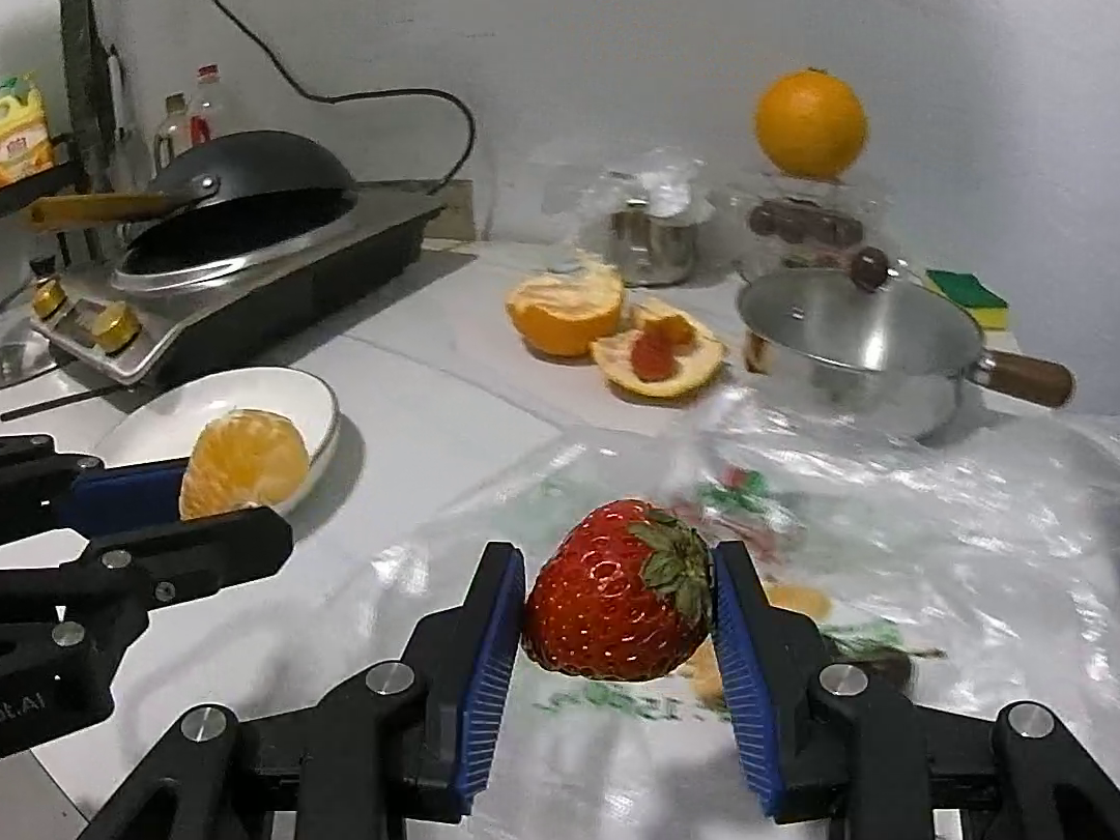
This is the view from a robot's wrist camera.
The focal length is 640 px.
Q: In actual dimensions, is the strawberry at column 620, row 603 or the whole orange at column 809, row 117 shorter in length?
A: The strawberry
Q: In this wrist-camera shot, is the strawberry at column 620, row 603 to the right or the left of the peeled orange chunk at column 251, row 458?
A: Right
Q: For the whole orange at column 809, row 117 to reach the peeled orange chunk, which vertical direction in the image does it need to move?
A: Down
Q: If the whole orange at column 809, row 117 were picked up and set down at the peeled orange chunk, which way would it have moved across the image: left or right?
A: Left
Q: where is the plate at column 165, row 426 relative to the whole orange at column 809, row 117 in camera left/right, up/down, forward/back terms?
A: 469 mm left / 236 mm down / 74 mm back
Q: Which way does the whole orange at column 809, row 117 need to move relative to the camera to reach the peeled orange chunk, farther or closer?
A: Closer
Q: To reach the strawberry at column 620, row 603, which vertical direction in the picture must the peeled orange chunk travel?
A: Down
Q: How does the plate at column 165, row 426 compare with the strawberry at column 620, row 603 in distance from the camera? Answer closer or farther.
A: Farther
